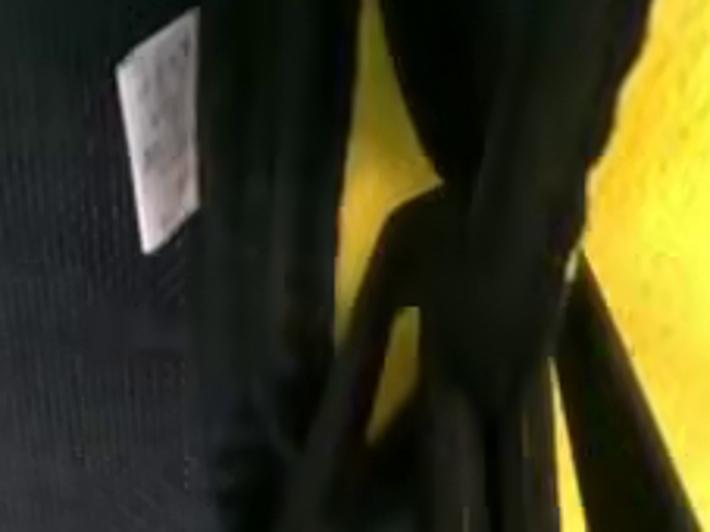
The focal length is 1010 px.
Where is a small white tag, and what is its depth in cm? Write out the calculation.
Pixel: (157, 70)
Edge pixels: (156, 36), (159, 246)
Apparent span = sqrt((159 - 156)^2 + (246 - 36)^2) = 210 px
Actual span: about 2.7 cm
Distance from the camera = focal length * actual span / apparent span = 1010 * 2.7 / 210 = 13.0 cm
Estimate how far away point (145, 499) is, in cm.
15.1
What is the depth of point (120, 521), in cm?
15.2
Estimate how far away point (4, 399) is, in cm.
13.7
